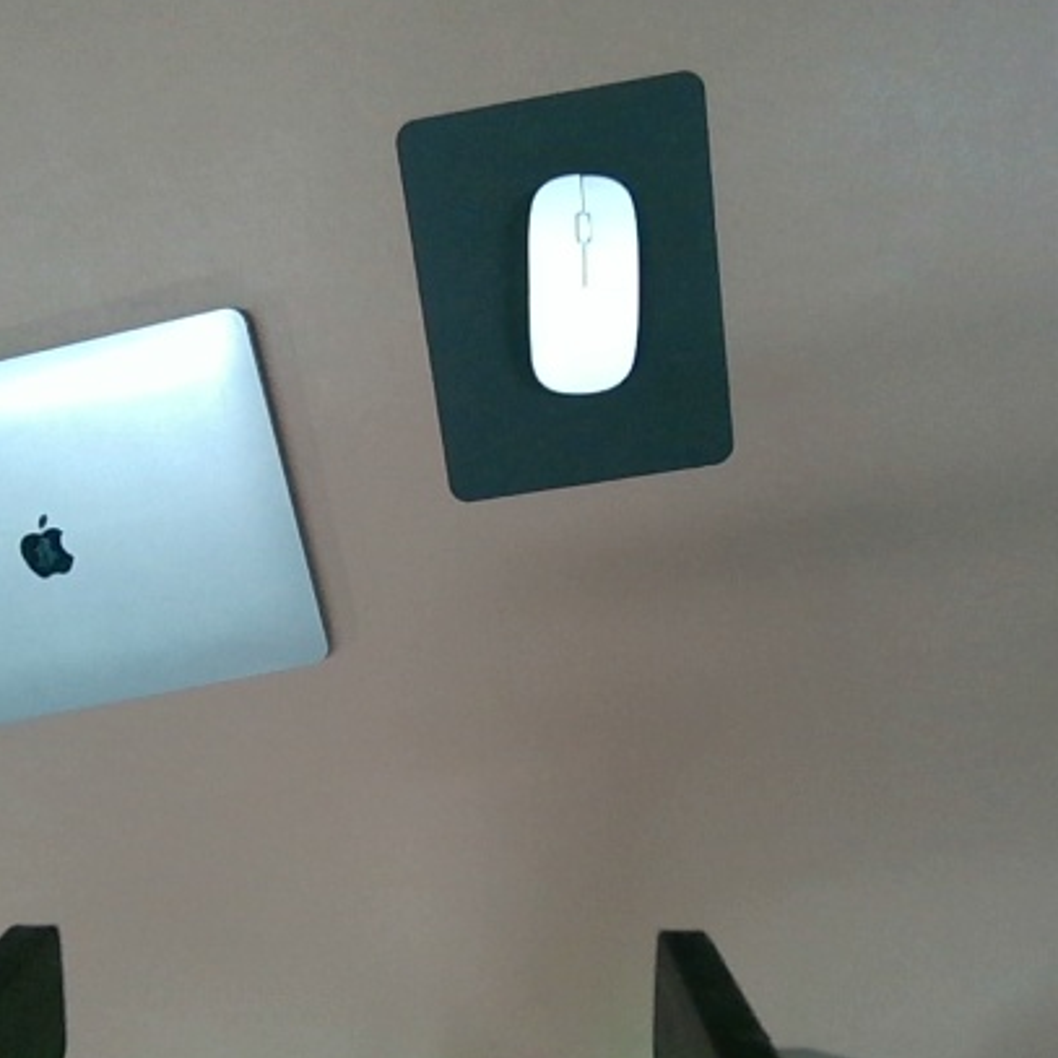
the mouse longest visible dimension - 11cm
sensor-to-silver laptop distance - 60cm
required jaw opening for the mouse - 6cm
